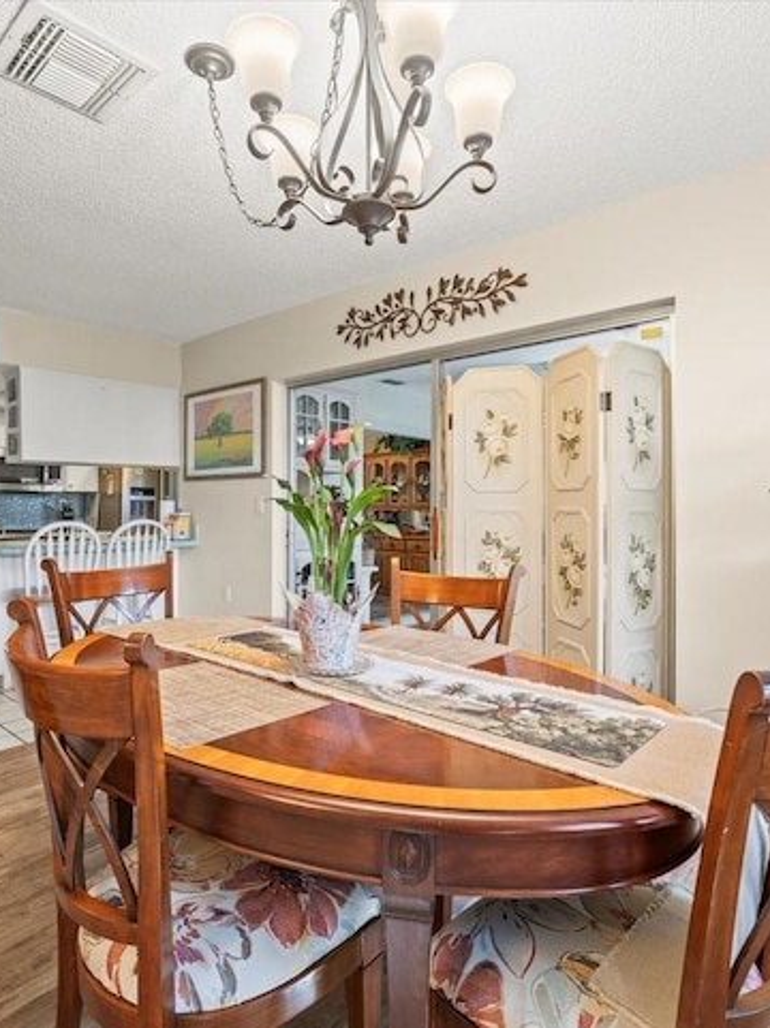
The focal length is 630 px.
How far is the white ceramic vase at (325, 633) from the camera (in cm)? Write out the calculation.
Edges: (322, 592), (322, 675)
Physical size ≈ 19.2 cm
Apparent size = 675 - 592 = 83 px
Depth = focal length × physical size / apparent size = 630 × 19.2 / 83 = 145.7 cm
